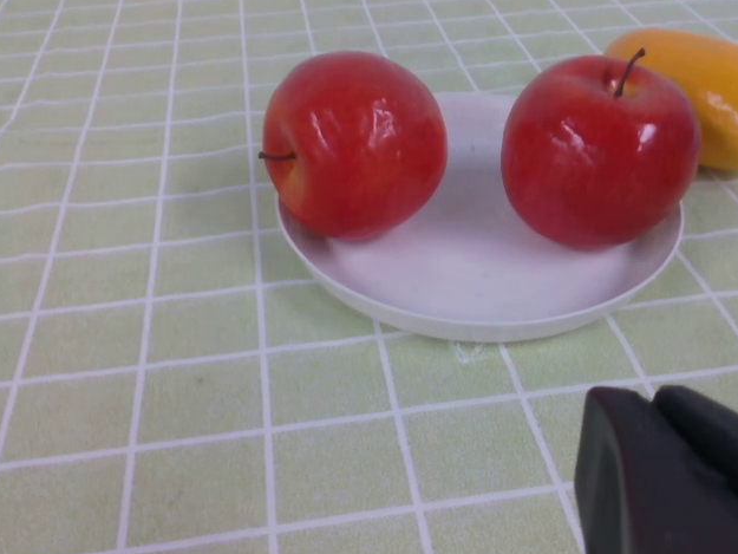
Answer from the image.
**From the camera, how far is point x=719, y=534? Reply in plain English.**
Relative to the camera, point x=719, y=534 sits at a depth of 70 mm.

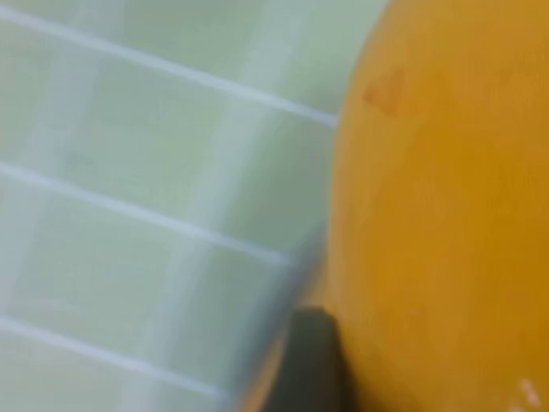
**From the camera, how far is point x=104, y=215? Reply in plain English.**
Relative to the camera, point x=104, y=215 sits at a depth of 292 mm.

